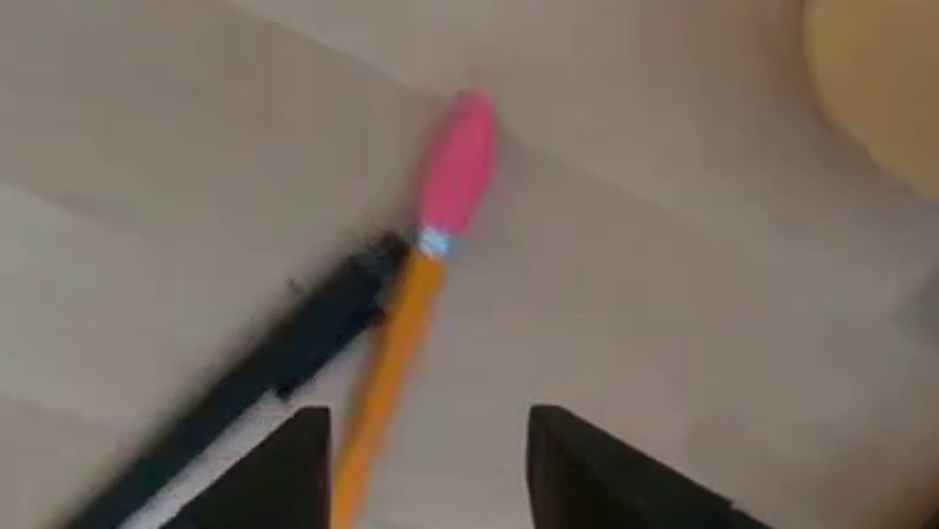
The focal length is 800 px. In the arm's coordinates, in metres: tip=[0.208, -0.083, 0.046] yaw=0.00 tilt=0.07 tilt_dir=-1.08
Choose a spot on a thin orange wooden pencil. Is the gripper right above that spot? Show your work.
Thin orange wooden pencil: at (463, 152)
Where the gripper would land: (418, 282)
Offset right in the picture ≈ 0.008 m
Offset up in the picture ≈ 0.026 m
Picture right, in the arm's axes = (cos(yaw), sin(yaw)) = (cos(0.00), sin(0.00)) = (1.000, 0.000)
Picture up, in the arm's axes = (-sin(yaw), cos(yaw)) = (0.000, 1.000)
Move = offset right × picture right + offset up × picture up = 0.008 × (1.000, 0.000) + 0.026 × (0.000, 1.000) = (0.008, 0.026) m
New position = tip + move = (0.208, -0.083) + (0.008, 0.026) = (0.216, -0.057) m
Length of the move = √(0.008² + 0.026²) = 0.027 m
Lined up (within 0.02 m)? 0.027 ≥ 0.02, so no
